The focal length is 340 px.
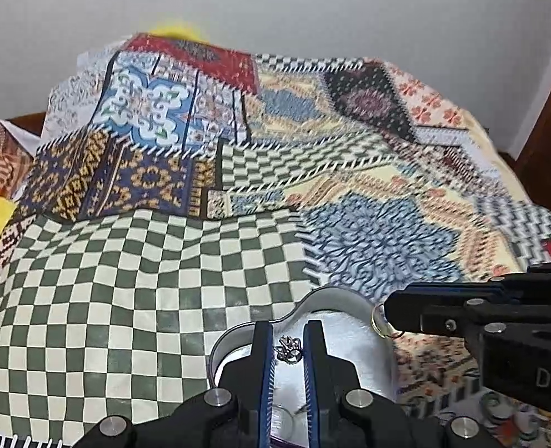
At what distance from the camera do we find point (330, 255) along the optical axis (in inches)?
9.59

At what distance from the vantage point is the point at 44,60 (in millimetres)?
1004

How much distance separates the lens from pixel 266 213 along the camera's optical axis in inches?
11.64

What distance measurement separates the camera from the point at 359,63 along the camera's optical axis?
0.69 m

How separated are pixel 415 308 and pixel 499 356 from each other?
0.192ft

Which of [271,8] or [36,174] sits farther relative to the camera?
[271,8]

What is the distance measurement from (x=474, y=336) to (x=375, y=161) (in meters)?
0.28

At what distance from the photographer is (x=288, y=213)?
28.9 centimetres

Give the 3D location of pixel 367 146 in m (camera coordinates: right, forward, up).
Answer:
(0.107, 0.383, 0.092)

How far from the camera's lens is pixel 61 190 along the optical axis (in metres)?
0.27

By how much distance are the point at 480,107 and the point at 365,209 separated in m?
1.82

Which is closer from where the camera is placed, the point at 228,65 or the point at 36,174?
the point at 36,174

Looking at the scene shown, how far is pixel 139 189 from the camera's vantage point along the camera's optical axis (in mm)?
315

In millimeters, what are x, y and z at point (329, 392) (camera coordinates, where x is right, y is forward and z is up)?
(14, 82, -44)

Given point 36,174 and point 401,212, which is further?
point 36,174

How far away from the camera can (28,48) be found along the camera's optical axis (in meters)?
0.94

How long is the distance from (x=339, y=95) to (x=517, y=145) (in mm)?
1875
